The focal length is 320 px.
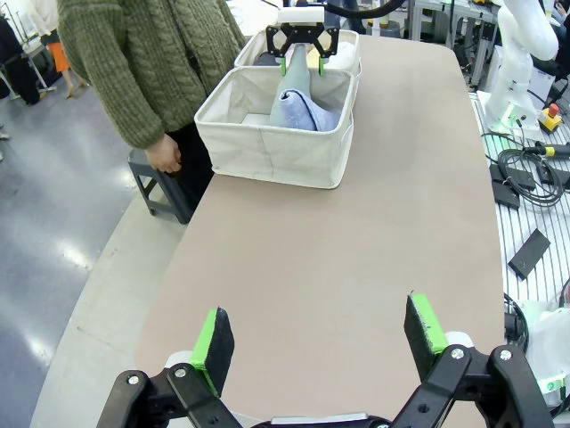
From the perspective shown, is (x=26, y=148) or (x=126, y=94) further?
(x=26, y=148)

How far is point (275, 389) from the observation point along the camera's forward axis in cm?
42.3

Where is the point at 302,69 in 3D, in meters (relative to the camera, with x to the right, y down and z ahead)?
(0.037, -0.288, 0.588)

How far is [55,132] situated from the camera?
2.606 m

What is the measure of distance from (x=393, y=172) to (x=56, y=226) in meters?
2.193

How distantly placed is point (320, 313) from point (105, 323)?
1393mm

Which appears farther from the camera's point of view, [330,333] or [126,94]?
[126,94]

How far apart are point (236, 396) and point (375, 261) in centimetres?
31.0

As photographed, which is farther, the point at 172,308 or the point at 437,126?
the point at 437,126

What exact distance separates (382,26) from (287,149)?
7.887 ft

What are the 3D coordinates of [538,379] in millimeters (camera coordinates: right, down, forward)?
(502, 319, 430)

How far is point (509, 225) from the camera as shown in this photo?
2.256 feet

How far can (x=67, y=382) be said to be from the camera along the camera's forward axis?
121.6cm

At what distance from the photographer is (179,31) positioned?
694 mm

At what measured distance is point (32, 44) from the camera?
9.362ft

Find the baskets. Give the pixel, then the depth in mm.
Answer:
(268, 144), 564 mm

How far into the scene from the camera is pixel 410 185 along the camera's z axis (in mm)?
609

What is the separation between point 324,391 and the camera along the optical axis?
1.359 feet
